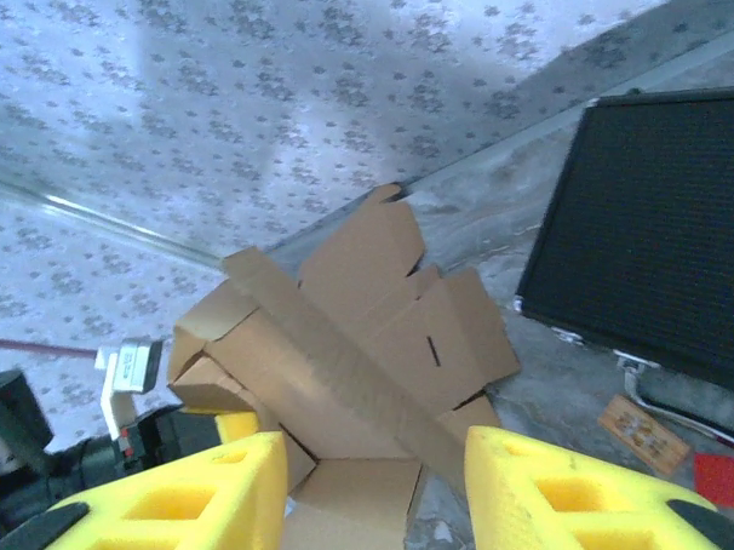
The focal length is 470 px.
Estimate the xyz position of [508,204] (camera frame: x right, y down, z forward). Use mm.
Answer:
(159, -80, 529)

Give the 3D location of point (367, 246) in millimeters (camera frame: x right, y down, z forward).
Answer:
(1, -41, 681)

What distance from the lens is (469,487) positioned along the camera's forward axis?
91mm

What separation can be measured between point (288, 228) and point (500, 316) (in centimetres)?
47.2

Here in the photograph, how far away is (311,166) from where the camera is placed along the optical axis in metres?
0.670

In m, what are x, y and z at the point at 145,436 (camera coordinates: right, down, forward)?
(-0.165, 0.120, 0.352)

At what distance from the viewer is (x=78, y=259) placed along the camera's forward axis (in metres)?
0.814

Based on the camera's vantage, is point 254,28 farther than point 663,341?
Yes

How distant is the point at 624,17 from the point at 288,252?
0.618m

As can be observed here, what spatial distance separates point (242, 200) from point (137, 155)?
0.167 metres

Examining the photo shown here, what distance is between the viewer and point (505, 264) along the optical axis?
507mm

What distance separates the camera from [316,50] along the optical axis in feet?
1.584

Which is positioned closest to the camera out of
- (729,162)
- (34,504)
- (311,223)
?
(729,162)

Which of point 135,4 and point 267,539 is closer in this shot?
point 267,539

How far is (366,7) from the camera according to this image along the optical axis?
43.3cm

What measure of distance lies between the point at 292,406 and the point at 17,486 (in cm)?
21.1

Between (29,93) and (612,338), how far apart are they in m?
0.687

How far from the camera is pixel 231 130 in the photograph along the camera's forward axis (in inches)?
24.01

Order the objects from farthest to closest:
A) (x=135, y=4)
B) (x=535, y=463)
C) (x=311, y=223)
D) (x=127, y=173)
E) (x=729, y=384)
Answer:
(x=311, y=223) → (x=127, y=173) → (x=135, y=4) → (x=729, y=384) → (x=535, y=463)

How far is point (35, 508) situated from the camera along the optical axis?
1.128 ft

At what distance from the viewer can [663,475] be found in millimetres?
336

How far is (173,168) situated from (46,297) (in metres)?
0.313

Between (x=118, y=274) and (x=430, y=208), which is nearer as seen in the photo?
(x=430, y=208)
